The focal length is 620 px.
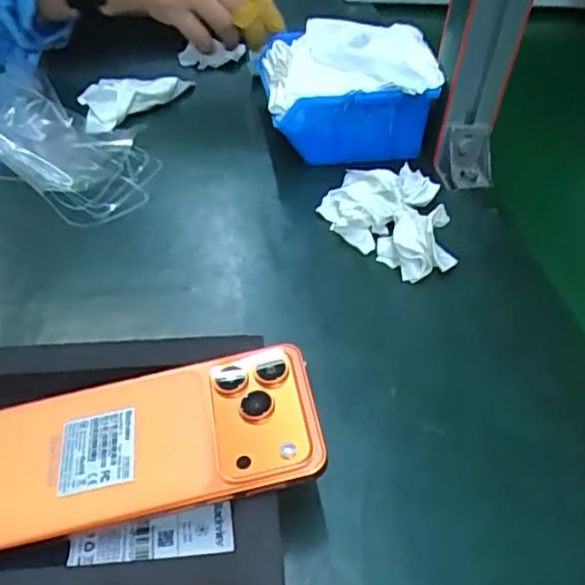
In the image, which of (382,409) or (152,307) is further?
(152,307)

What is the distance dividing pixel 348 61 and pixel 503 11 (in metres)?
0.120

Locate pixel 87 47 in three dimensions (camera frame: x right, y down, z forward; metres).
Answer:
(-0.201, -0.241, 0.614)

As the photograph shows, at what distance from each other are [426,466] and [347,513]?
0.051 m

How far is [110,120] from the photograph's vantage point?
55.0cm

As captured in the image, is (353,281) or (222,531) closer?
(222,531)

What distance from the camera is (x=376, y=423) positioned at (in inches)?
13.53

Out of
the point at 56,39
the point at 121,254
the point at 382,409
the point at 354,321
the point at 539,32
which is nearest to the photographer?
the point at 382,409

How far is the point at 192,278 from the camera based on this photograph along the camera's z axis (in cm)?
42.4

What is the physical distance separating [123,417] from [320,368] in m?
0.126

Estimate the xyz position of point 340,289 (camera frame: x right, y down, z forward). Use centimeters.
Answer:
(3.3, -0.2, 41.8)

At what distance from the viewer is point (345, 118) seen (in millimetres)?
492

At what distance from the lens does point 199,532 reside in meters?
0.284

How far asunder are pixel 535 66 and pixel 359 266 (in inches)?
19.40

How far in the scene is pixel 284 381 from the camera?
0.303m

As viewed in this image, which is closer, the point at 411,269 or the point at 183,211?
the point at 411,269

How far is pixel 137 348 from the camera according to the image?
0.337 meters

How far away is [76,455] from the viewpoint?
0.956 feet

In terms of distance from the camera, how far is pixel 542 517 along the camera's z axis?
304 millimetres

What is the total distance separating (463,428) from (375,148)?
0.873 ft

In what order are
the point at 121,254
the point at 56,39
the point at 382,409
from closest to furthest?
the point at 382,409, the point at 121,254, the point at 56,39

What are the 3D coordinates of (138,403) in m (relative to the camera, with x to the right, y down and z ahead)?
(-0.077, 0.055, 0.309)

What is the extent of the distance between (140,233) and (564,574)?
0.334 m
